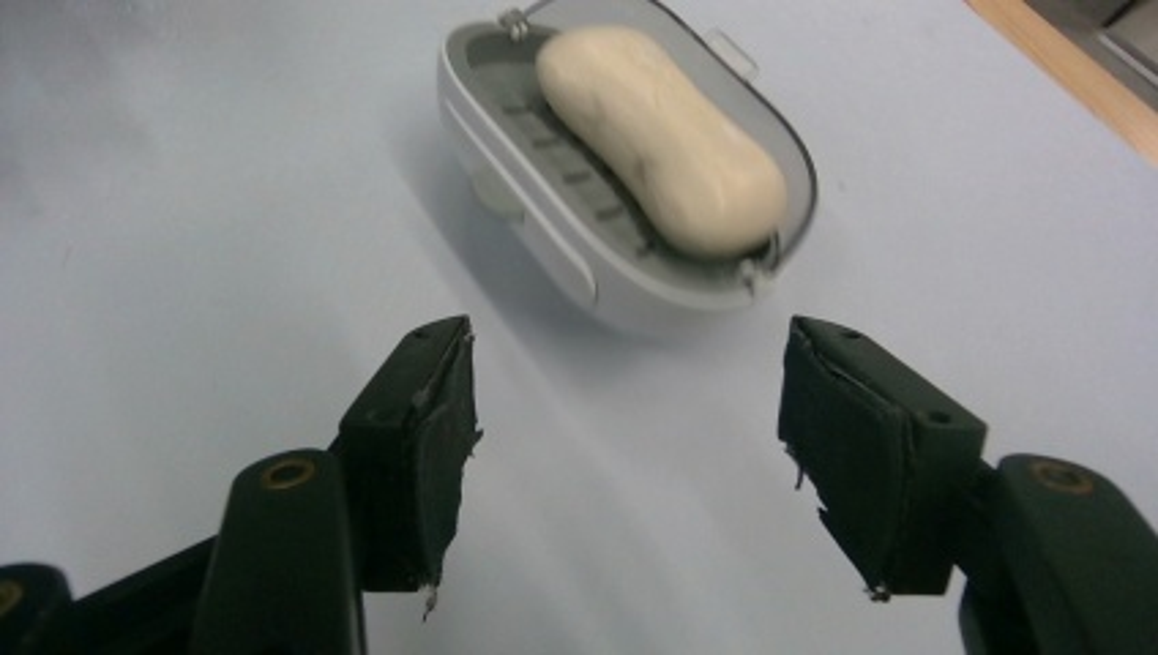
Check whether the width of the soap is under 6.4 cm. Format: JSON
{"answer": true}
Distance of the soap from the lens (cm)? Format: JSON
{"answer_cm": 16.0}
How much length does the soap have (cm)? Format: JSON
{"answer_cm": 8.8}
